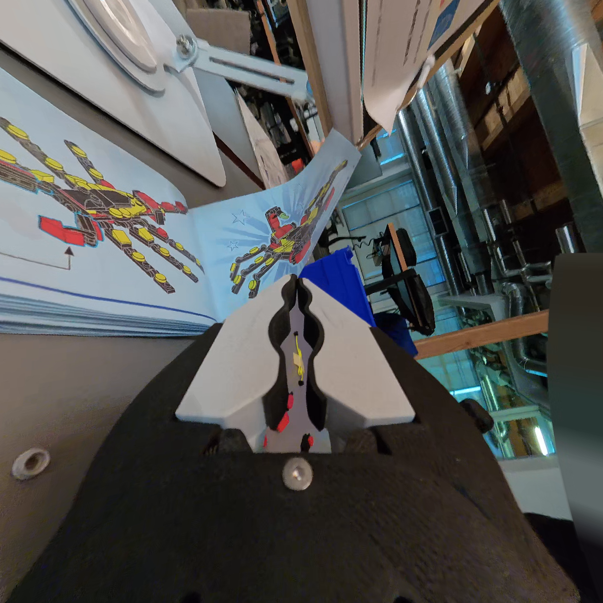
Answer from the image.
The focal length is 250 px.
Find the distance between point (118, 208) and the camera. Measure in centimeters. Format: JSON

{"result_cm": 12.4}

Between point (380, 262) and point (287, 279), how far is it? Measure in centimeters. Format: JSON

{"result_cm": 221.2}

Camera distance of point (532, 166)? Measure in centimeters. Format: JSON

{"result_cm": 341.1}

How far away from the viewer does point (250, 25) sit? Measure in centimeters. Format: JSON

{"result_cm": 184.5}

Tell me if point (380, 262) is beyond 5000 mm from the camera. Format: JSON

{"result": false}

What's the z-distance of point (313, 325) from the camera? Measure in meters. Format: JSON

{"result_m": 0.102}

